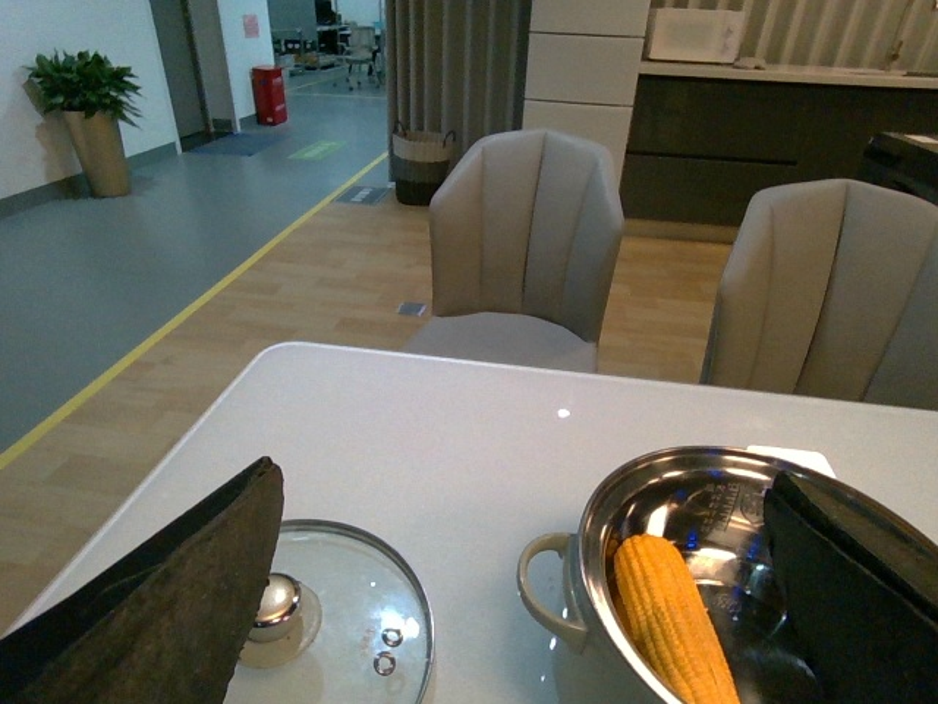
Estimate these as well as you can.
Give the along-axis distance from the fingertip plane to the pot at pixel (x=586, y=646). approximately 13 cm
Give the along-axis distance from the fingertip plane to the corn at pixel (x=673, y=619). approximately 15 cm
Alignment to the pot at pixel (x=586, y=646), two components please: lateral and vertical. 6 cm right, 24 cm down
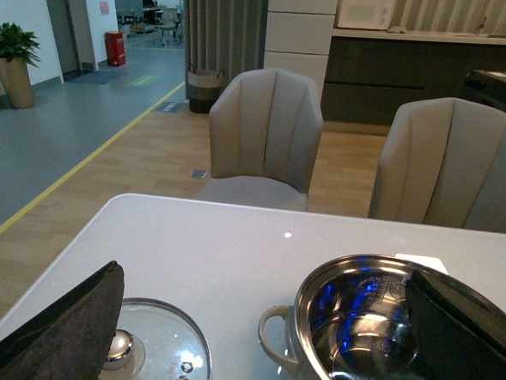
Give the along-axis distance from the fingertip plane to the lid at pixel (x=150, y=355). approximately 22 cm
Give the along-axis distance from the fingertip plane to the pot at pixel (x=362, y=337). approximately 22 cm
Alignment to the lid at pixel (x=150, y=355), two components please: lateral and vertical. 12 cm left, 34 cm down
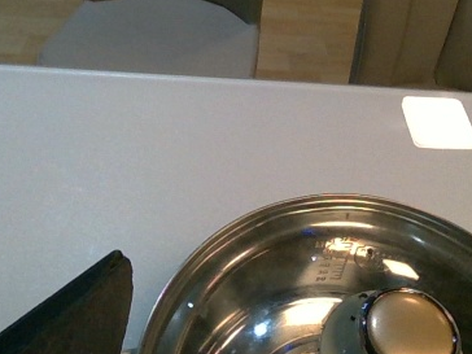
Give the along-axis distance from the fingertip plane to the knob at pixel (x=407, y=335). approximately 8 cm
Alignment to the knob at pixel (x=407, y=335), two components please: lateral and vertical. 4 cm right, 10 cm down
